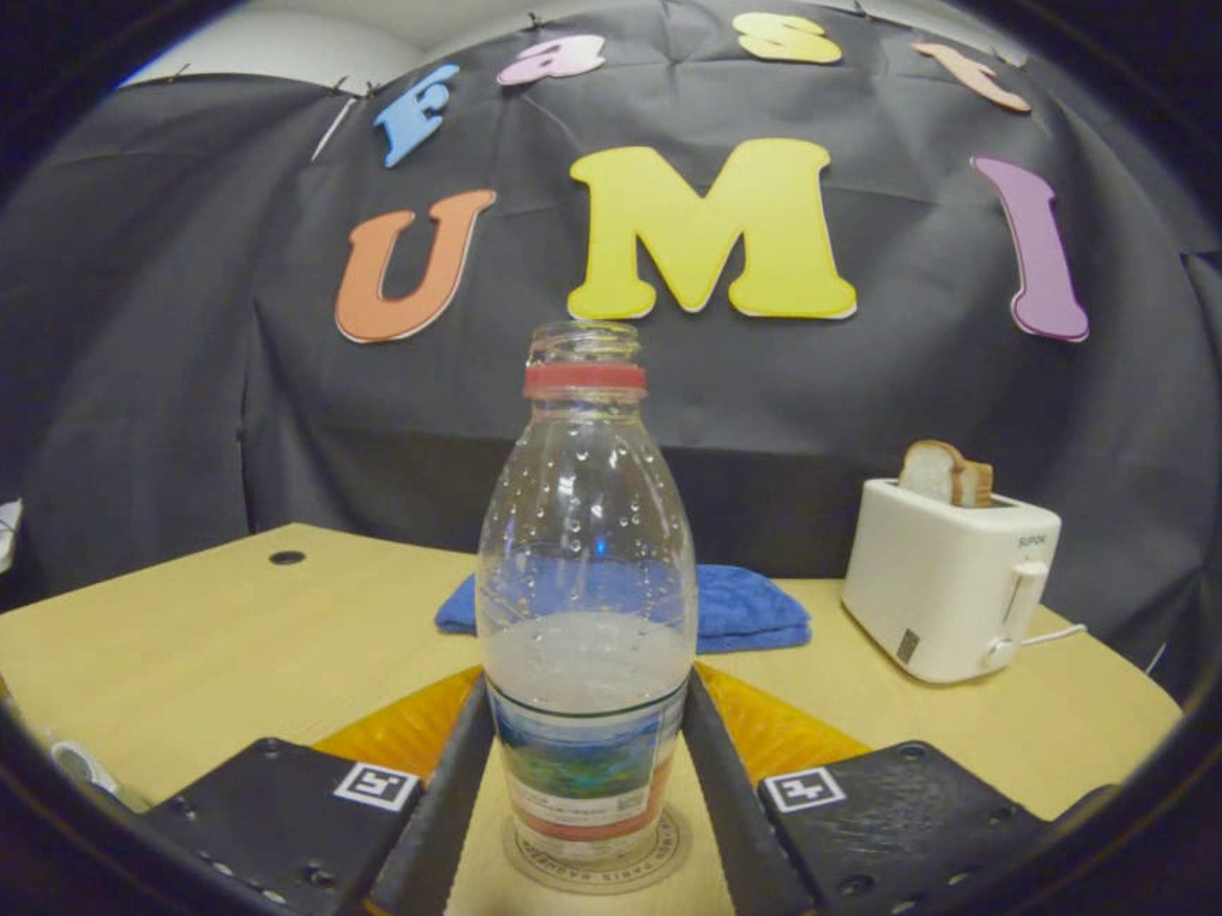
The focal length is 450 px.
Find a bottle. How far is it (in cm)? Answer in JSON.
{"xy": [583, 576], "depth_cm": 9.5}
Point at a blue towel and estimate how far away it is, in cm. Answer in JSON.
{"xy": [752, 618], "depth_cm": 38.0}
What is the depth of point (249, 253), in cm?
75.1
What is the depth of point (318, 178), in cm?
78.2
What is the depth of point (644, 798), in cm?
10.4
